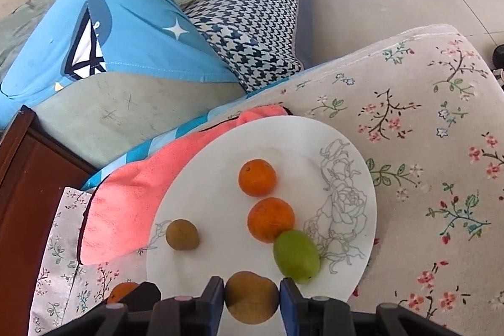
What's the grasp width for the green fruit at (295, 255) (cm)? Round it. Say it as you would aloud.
Three centimetres

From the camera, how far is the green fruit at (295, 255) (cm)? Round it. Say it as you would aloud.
Nineteen centimetres

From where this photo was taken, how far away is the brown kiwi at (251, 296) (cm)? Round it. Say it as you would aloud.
Thirteen centimetres

